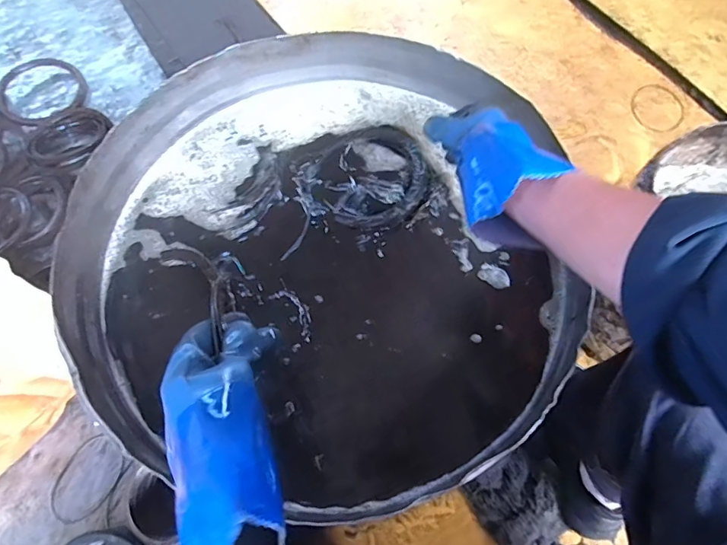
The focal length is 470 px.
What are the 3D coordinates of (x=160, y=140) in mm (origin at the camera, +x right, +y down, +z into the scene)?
(-257, -167, 597)

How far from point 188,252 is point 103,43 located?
734 millimetres

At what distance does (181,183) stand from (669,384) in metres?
0.553

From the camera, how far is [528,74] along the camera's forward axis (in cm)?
102.4

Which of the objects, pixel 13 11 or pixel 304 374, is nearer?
pixel 304 374

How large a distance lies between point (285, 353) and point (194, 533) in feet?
0.772

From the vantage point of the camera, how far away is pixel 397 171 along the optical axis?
61.1 centimetres

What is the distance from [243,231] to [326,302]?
0.141 m

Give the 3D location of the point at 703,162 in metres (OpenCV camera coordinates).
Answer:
(0.483, -0.156, 0.671)

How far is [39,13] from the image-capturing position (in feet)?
3.412

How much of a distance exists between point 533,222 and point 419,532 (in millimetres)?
535

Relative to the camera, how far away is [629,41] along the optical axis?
99.2 centimetres

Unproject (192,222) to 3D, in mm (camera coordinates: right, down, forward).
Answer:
(-210, -61, 579)

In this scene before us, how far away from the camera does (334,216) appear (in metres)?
0.586

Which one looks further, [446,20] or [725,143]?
[446,20]

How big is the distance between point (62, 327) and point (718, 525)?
0.568 metres

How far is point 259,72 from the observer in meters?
0.616

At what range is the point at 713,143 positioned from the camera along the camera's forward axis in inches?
25.03

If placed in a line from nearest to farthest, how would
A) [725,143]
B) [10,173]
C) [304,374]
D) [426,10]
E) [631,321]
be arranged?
1. [631,321]
2. [304,374]
3. [725,143]
4. [10,173]
5. [426,10]

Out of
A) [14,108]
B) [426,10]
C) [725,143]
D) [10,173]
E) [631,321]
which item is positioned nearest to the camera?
[631,321]

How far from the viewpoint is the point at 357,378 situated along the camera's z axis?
52.0cm

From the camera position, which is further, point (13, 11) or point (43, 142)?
point (13, 11)

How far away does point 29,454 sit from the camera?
2.389ft
